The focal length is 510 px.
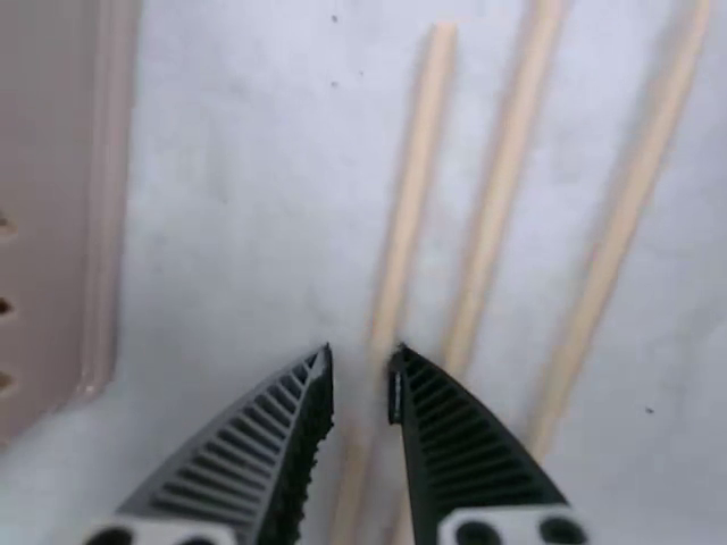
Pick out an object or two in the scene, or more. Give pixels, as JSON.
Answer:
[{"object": "basket", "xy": [57, 204]}]

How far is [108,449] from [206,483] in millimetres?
78

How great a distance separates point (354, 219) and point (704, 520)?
4.43 inches

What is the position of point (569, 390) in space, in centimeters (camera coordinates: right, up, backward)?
(4.9, -2.8, -12.3)

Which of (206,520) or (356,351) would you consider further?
(356,351)

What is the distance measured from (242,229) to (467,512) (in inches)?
3.17

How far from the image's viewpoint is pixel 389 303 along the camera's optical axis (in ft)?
0.40

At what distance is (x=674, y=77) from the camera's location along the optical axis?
103 millimetres

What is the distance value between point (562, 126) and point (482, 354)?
0.179 feet

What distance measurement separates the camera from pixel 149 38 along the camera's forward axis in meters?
0.12

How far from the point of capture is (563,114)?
0.11 m

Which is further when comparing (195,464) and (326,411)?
(326,411)

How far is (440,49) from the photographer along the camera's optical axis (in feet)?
0.36

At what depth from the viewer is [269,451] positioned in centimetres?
9.5

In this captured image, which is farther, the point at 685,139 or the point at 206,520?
the point at 685,139

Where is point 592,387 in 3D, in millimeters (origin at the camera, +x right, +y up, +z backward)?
(54, -27, -122)

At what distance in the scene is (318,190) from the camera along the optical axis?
12.0 centimetres

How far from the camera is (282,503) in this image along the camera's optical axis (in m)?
0.09
